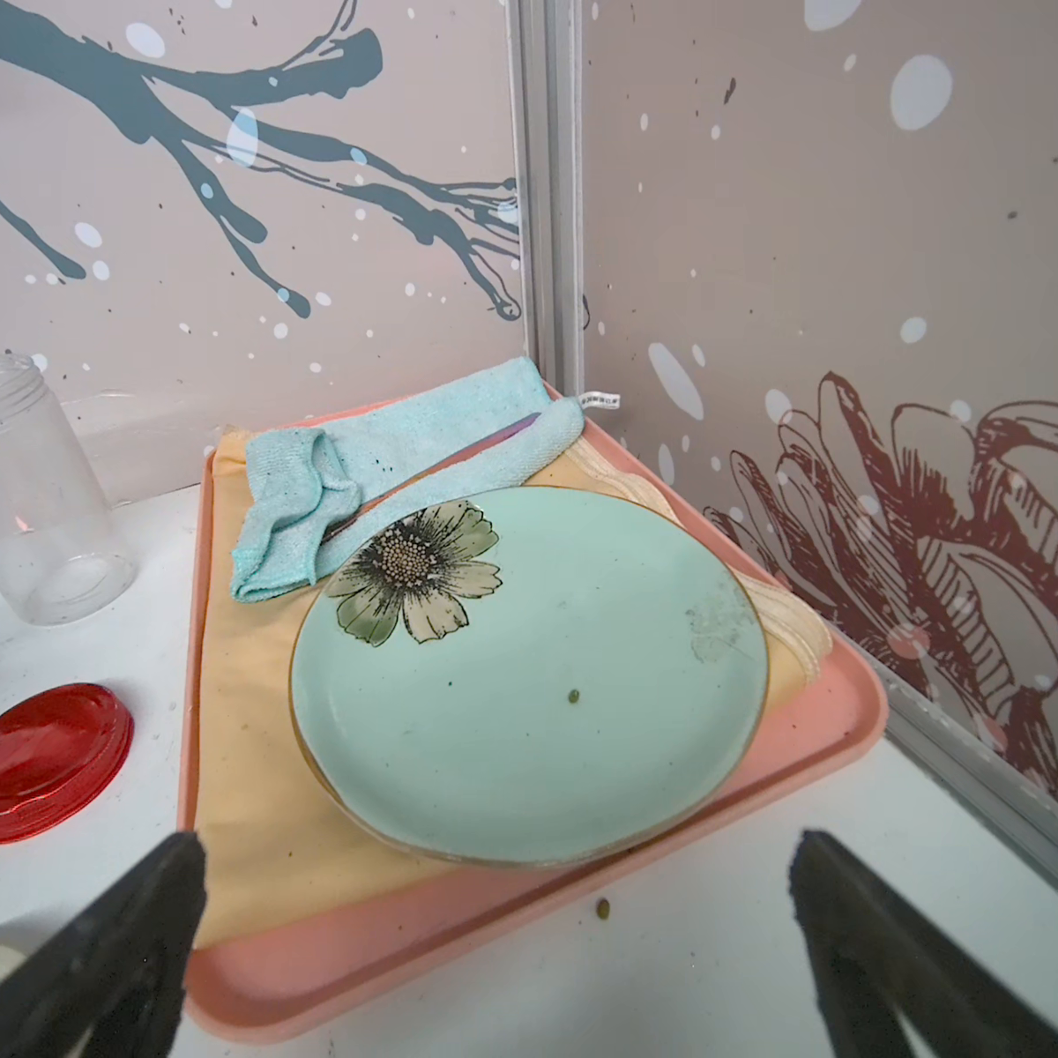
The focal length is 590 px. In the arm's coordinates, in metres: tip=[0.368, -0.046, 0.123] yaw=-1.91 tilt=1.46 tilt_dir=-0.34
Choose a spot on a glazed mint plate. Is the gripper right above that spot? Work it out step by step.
Glazed mint plate: pixel (527, 670)
Spot straight below the gripper: below the picture
Error right in the picture ≈ 0.008 m
Error up in the picture ≈ 0.131 m
Picture right, in the arm's axes = (cos(yaw), sin(yaw)) = (cos(-1.91), sin(-1.91)) = (-0.333, -0.943)
Picture up, in the arm's axes = (-sin(yaw), cos(yaw)) = (0.943, -0.333)
Move = error right × picture right + error up × picture up = 0.008 × (-0.333, -0.943) + 0.131 × (0.943, -0.333) = (0.121, -0.051) m
Target = tip + move = (0.368, -0.046) + (0.121, -0.051) = (0.489, -0.097) m
Length of the move = √(0.121² + (-0.051)²) = 0.131 m
Lined up (within 0.02 m)? 0.131 ≥ 0.02, so no
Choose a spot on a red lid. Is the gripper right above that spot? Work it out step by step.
Red lid: pixel (40, 762)
Spot straight below the gripper: below the picture
Error right in the picture ≈ -0.192 m
Error up in the picture ≈ 0.099 m
Picture right, in the arm's axes = (cos(yaw), sin(yaw)) = (cos(-1.91), sin(-1.91)) = (-0.333, -0.943)
Picture up, in the arm's axes = (-sin(yaw), cos(yaw)) = (0.943, -0.333)
Move = error right × picture right + error up × picture up = -0.192 × (-0.333, -0.943) + 0.099 × (0.943, -0.333) = (0.157, 0.148) m
Target = tip + move = (0.368, -0.046) + (0.157, 0.148) = (0.525, 0.102) m
Length of the move = √(0.157² + 0.148²) = 0.216 m
Lined up (within 0.02 m)? 0.216 ≥ 0.02, so no
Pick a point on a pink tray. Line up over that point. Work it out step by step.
Pink tray: pixel (274, 982)
Spot straight below the gripper: below the picture
Error right in the picture ≈ -0.074 m
Error up in the picture ≈ 0.028 m
Picture right, in the arm's axes = (cos(yaw), sin(yaw)) = (cos(-1.91), sin(-1.91)) = (-0.333, -0.943)
Picture up, in the arm's axes = (-sin(yaw), cos(yaw)) = (0.943, -0.333)
Move = error right × picture right + error up × picture up = -0.074 × (-0.333, -0.943) + 0.028 × (0.943, -0.333) = (0.051, 0.060) m
Target = tip + move = (0.368, -0.046) + (0.051, 0.060) = (0.419, 0.014) m
Length of the move = √(0.051² + 0.060²) = 0.079 m
Lined up before the move (within 0.02 m)? 0.079 ≥ 0.02, so no
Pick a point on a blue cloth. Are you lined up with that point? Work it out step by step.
Blue cloth: pixel (327, 468)
Spot straight below the gripper: below the picture
Error right in the picture ≈ -0.115 m
Error up in the picture ≈ 0.290 m
Picture right, in the arm's axes = (cos(yaw), sin(yaw)) = (cos(-1.91), sin(-1.91)) = (-0.333, -0.943)
Picture up, in the arm's axes = (-sin(yaw), cos(yaw)) = (0.943, -0.333)
Move = error right × picture right + error up × picture up = -0.115 × (-0.333, -0.943) + 0.290 × (0.943, -0.333) = (0.312, 0.012) m
Target = tip + move = (0.368, -0.046) + (0.312, 0.012) = (0.680, -0.034) m
Length of the move = √(0.312² + 0.012²) = 0.312 m
Lined up (within 0.02 m)? 0.312 ≥ 0.02, so no
